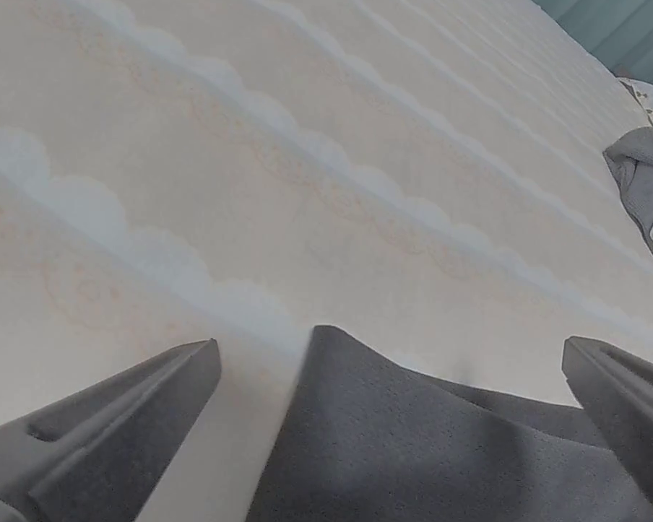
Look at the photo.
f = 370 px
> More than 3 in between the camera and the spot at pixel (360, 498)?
yep
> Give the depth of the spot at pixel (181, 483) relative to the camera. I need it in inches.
around 3.5 in
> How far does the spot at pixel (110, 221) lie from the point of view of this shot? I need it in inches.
around 4.1 in
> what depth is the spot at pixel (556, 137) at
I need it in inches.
around 11.9 in
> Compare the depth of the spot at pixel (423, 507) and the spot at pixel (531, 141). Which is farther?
the spot at pixel (531, 141)
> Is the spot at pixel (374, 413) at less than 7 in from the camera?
yep
